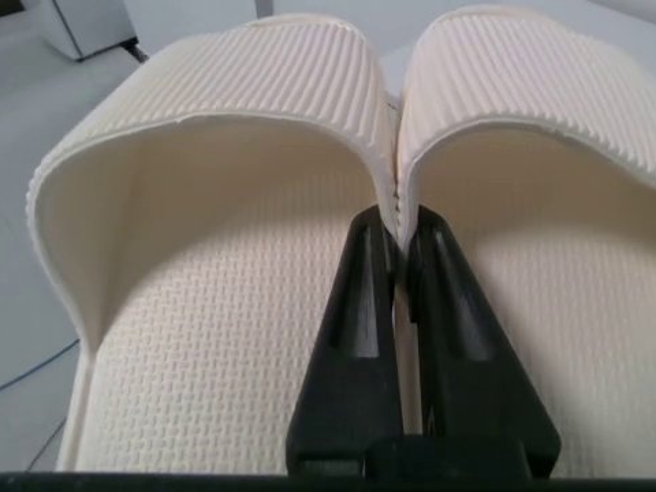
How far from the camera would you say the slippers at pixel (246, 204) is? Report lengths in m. approximately 0.226 metres
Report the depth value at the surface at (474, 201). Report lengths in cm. approximately 20.3 centimetres
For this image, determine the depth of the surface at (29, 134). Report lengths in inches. approximately 66.7 inches
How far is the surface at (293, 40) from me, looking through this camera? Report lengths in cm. approximately 20.3 centimetres
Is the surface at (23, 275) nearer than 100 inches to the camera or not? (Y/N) Y
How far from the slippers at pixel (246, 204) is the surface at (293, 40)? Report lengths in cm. approximately 7.9 centimetres
